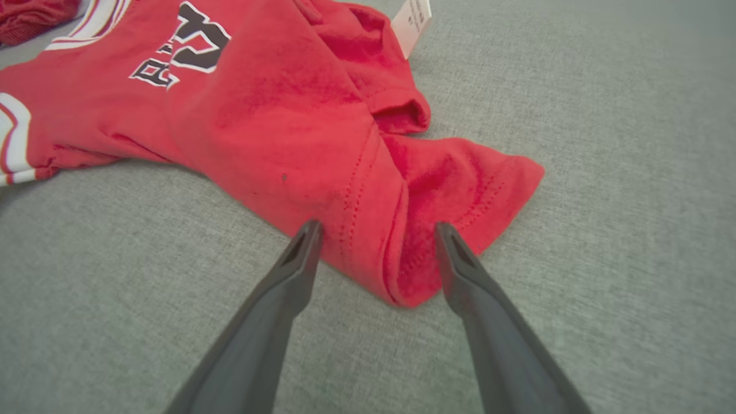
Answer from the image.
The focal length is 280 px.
**Question:** What's the camera's distance to the spot at pixel (x=550, y=127)?
**Answer:** ~0.143 m

**Question:** Find out if the spot at pixel (x=284, y=66) is farther than 0.26 m from the camera
Yes or no?
**Answer:** No

**Question:** From where this photo was taken, how far away is the spot at pixel (x=468, y=146)?
**Answer:** ~0.120 m

**Question:** Depth of the spot at pixel (x=363, y=190) from the viewer?
**Answer:** ~0.103 m

**Question:** Could you estimate how much farther the spot at pixel (x=215, y=222) is from the camera than the spot at pixel (x=306, y=228)?
**Answer:** ~0.030 m

